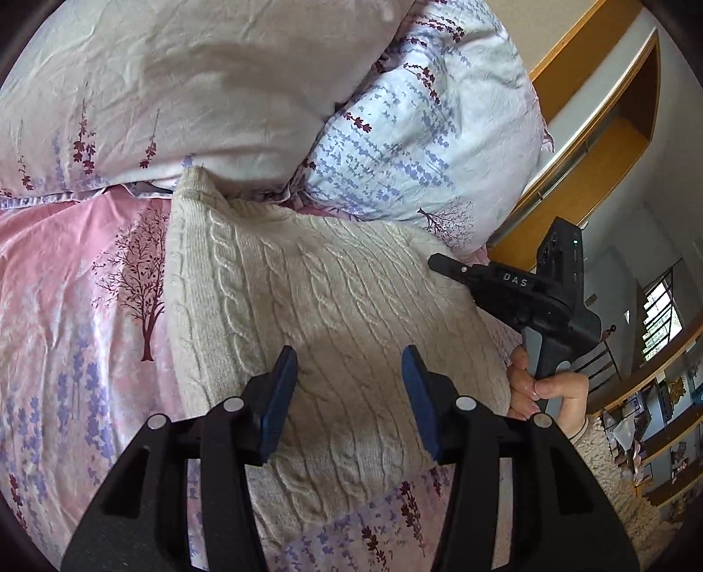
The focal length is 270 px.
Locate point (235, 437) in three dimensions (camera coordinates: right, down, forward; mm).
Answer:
(-33, 43, 65)

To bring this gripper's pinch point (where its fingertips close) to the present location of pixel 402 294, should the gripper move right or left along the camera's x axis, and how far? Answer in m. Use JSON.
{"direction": "right", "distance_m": 0.042}

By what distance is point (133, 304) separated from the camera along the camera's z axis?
135mm

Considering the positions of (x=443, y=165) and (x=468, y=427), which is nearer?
(x=468, y=427)

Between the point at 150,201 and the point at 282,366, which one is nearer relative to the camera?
the point at 282,366

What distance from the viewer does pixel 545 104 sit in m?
0.392

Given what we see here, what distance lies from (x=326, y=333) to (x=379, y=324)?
43 mm

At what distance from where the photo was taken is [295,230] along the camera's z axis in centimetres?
21.7

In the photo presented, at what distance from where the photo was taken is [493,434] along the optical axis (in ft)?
0.201

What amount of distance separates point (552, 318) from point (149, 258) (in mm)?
314

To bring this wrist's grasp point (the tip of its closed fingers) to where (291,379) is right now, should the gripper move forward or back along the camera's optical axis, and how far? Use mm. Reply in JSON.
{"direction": "back", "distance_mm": 27}

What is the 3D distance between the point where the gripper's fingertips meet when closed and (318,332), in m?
0.026

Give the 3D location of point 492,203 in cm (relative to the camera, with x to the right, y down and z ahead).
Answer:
(22.6, -13.3, 37.3)

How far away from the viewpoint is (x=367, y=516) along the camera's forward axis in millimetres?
135

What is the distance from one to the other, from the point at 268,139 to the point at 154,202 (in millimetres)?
117

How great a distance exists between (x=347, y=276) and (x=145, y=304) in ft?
0.478

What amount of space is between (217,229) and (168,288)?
0.154 ft

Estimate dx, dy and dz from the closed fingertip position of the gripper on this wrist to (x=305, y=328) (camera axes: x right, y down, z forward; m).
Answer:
(-0.024, -0.013, 0.014)

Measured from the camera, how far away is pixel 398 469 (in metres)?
0.127

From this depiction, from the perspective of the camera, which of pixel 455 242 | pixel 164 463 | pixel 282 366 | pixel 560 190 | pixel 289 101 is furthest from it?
pixel 560 190

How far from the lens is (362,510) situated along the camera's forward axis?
13.8cm

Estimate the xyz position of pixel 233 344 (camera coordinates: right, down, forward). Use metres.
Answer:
(-0.052, 0.025, 0.112)

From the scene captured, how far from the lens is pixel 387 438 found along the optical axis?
0.431 ft

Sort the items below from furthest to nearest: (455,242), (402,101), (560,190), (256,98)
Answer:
(560,190) > (455,242) > (402,101) > (256,98)

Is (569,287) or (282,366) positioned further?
(569,287)

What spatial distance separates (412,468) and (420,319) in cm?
11.0

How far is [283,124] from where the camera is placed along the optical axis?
20.1 cm
